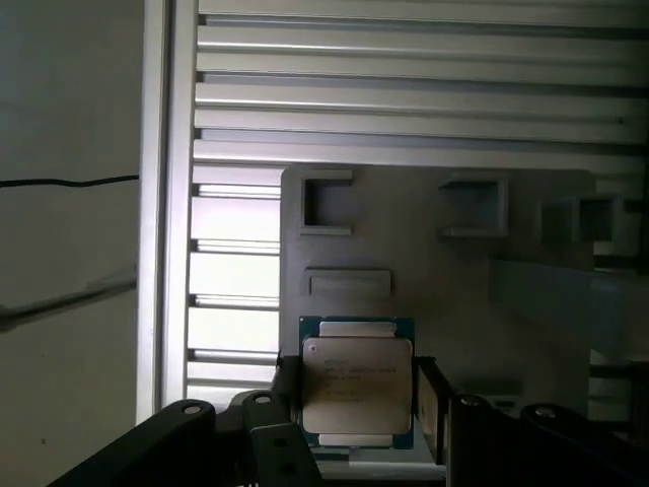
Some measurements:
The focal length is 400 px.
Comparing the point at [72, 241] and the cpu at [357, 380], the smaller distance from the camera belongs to the cpu at [357, 380].
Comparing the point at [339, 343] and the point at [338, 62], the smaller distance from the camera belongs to the point at [339, 343].
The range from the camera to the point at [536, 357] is 11.0 inches.
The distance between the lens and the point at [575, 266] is 10.9 inches.
